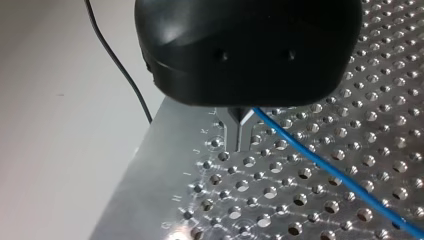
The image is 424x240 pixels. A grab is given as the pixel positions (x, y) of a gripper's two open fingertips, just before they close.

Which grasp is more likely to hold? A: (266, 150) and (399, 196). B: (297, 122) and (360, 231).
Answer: A

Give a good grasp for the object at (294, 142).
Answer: [[263, 150], [392, 191]]

